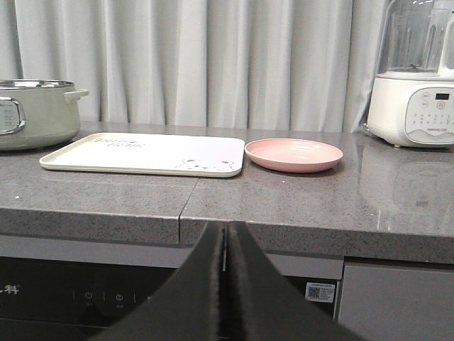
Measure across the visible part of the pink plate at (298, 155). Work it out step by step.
Physical size ≈ 18.7 cm
Endpoints: (247, 155), (342, 155)
Apparent size = 342 − 247 = 95 px
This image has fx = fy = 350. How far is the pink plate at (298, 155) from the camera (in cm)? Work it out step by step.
Distance = focal length × physical size / apparent size = 350 × 18.7 / 95 = 68.9 cm
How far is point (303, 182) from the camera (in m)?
0.620
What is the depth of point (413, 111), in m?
0.821
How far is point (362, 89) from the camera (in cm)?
103.3
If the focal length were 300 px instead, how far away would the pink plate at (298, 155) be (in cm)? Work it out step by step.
Distance = focal length × physical size / apparent size = 300 × 18.7 / 95 = 59.1 cm
